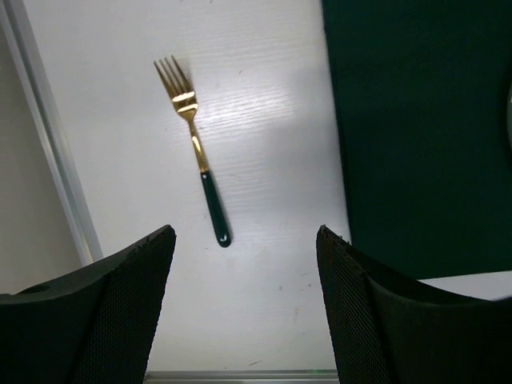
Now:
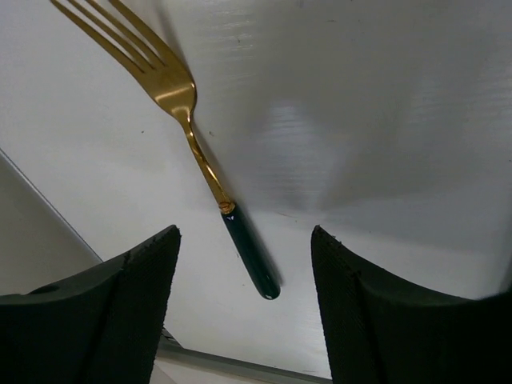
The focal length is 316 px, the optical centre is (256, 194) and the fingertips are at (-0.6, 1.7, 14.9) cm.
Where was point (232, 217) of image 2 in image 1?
[205, 176]
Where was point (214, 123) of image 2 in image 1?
[204, 123]
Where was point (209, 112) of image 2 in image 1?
[202, 117]
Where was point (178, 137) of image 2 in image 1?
[184, 131]
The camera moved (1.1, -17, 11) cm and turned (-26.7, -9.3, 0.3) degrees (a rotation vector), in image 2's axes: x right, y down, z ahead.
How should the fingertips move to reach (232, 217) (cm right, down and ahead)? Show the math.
In image 1: (205, 176)
Lens distortion: small
With the camera's turn undone = (205, 176) rotated by (26.7, 9.3, -0.3) degrees = (253, 13)
Parallax in y = 13 - 217 = -204 px
Pixels from centre = 13 - 194 = -181 px
Depth = (focal length * move down - pixels from centre * move ahead) / parallax = (316 * (-17) - (-181) * 11) / (-204) = (-5372 - (-1991)) / (-204) = -3381 / (-204) = 16.6 cm
Right of the camera = (x - centre x) * depth / focal length = (232 - 256) * 16.6 / 316 = -1.3 cm
Down from the camera = (y - centre y) * depth / focal length = (217 - 194) * 16.6 / 316 = 1.2 cm
Offset = (right, down, depth) - fingertips = (-1.3, 1.2, 16.6) - (-0.6, 1.7, 14.9) = (-0.7, -0.5, 1.7) cm
Is that point where the fingertips would close? maybe
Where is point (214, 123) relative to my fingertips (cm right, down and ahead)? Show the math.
In image 1: (204, 123)
Lens distortion: small
With the camera's turn undone = (204, 123) rotated by (26.7, 9.3, -0.3) degrees = (249, -62)
Parallax in y = -62 - 123 = -185 px
Pixels from centre = -62 - 194 = -256 px
Depth = (focal length * move down - pixels from centre * move ahead) / parallax = (316 * (-17) - (-256) * 11) / (-185) = (-5372 - (-2816)) / (-185) = -2556 / (-185) = 13.8 cm
Right of the camera = (x - centre x) * depth / focal length = (214 - 256) * 13.8 / 316 = -1.8 cm
Down from the camera = (y - centre y) * depth / focal length = (123 - 194) * 13.8 / 316 = -3.1 cm
Offset = (right, down, depth) - fingertips = (-1.8, -3.1, 13.8) - (-0.6, 1.7, 14.9) = (-1.2, -4.8, -1.1) cm
Is that point where the fingertips would close? no
